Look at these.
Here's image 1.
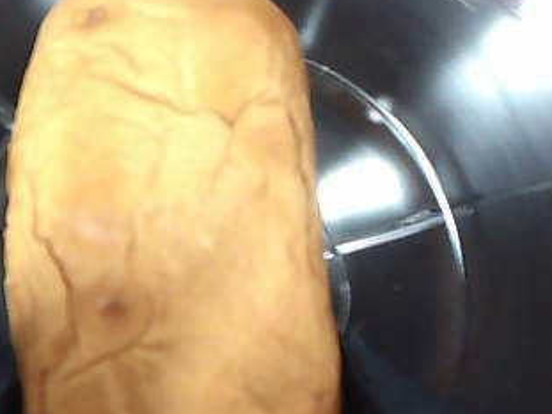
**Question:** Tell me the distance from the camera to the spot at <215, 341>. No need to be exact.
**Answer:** 4 inches.

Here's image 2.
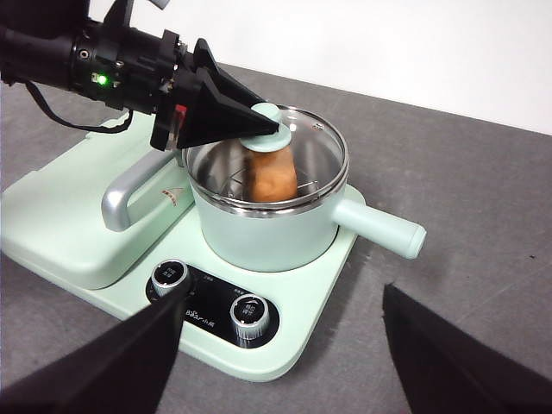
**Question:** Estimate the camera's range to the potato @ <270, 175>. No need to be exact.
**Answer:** 14 inches.

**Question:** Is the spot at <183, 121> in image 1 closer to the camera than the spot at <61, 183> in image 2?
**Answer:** Yep.

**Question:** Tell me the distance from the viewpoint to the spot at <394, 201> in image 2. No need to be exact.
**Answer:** 21 inches.

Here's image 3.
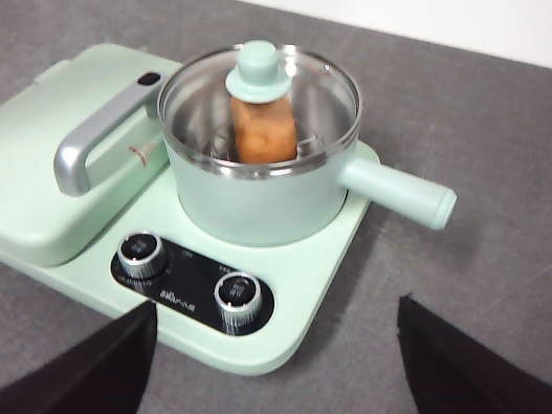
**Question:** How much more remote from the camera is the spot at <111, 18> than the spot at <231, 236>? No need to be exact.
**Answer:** 15 inches.

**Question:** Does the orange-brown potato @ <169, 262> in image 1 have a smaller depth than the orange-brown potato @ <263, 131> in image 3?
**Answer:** Yep.

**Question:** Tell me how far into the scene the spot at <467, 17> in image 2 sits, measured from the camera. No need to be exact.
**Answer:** 24 inches.

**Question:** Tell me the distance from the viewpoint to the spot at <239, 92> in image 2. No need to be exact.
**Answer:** 14 inches.

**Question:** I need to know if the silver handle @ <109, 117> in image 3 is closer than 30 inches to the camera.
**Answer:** Yep.

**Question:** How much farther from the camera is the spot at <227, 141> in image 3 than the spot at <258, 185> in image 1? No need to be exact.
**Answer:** 12 inches.

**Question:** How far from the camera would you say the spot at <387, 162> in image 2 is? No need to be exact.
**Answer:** 23 inches.

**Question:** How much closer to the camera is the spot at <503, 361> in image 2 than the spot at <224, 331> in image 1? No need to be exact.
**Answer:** 1 inch.

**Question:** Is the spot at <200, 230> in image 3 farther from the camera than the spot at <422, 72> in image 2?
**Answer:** Nope.

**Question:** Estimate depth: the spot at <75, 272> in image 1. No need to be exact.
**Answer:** 4 inches.

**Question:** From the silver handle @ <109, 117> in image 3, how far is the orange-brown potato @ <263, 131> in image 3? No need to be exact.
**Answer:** 5 inches.

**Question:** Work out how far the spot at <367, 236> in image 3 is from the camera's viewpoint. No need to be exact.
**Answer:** 18 inches.

